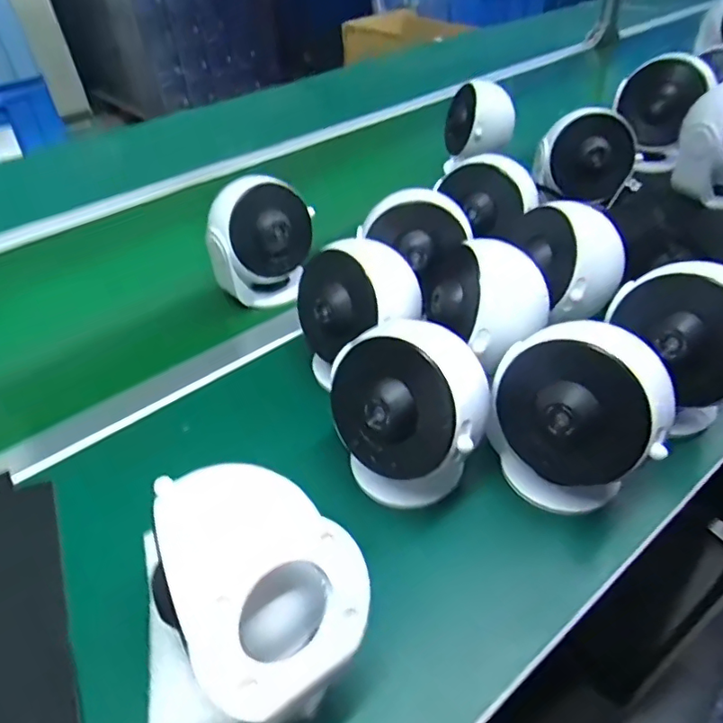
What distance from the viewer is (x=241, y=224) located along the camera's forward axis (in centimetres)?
54.2

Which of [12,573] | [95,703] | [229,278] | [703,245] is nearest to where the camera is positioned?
[95,703]

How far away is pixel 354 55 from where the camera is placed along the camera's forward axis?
1876 millimetres

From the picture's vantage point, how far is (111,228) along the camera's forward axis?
987mm

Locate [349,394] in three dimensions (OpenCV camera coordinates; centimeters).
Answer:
(-0.8, 2.3, 38.0)

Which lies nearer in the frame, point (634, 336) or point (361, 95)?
point (634, 336)

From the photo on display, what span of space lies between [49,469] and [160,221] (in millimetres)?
663

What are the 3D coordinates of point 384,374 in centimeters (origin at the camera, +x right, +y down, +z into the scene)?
(1.5, 0.9, 35.9)

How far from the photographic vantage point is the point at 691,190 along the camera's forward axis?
0.642m

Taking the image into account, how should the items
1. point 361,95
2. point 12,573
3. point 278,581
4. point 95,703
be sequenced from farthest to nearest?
1. point 361,95
2. point 12,573
3. point 95,703
4. point 278,581

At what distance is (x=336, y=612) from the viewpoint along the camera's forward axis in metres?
0.255

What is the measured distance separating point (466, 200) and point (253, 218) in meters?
0.218

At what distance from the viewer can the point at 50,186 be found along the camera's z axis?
3.379ft

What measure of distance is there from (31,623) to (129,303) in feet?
2.504

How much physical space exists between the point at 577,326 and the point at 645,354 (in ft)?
0.148

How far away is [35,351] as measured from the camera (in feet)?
3.297

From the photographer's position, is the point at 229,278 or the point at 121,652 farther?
the point at 229,278

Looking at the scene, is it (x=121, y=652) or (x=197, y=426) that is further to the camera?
(x=197, y=426)

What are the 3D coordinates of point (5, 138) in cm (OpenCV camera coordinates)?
(-117.1, -73.3, 179.8)

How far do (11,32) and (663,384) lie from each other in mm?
2067

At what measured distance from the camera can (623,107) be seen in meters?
0.683

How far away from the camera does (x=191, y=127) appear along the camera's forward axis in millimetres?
1016

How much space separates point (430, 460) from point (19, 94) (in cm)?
202.8
